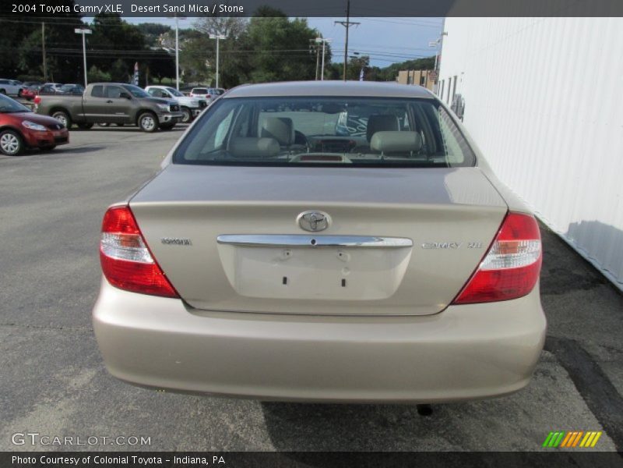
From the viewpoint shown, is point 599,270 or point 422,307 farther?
point 599,270

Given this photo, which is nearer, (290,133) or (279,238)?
(279,238)

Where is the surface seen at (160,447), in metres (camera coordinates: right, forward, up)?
(-0.71, 2.43, -1.00)

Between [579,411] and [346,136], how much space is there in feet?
6.79

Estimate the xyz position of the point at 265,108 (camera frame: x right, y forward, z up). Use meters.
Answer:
(-0.28, 3.20, 0.78)

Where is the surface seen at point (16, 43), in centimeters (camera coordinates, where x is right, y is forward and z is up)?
(-3791, 6625, 2449)

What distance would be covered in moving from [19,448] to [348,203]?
6.32ft

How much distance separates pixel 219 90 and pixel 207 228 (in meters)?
43.2

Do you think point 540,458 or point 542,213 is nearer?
point 540,458

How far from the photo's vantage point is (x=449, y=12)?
23531mm

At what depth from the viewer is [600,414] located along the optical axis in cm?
271

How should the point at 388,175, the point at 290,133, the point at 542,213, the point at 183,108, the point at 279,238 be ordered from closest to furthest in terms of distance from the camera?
the point at 279,238, the point at 388,175, the point at 290,133, the point at 542,213, the point at 183,108

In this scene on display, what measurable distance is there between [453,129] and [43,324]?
305 centimetres

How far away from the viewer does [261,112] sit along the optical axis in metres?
3.24

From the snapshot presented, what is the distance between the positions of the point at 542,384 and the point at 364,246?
175cm

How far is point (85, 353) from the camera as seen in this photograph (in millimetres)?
3248

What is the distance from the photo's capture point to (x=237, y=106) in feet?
10.5

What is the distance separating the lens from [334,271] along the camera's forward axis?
1.96m

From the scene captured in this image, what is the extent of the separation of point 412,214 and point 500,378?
73cm

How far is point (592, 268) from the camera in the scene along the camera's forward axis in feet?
16.0

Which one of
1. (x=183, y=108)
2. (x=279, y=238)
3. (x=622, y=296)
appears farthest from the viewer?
(x=183, y=108)

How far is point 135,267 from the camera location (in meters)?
2.07

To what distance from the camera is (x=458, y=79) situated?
1883cm
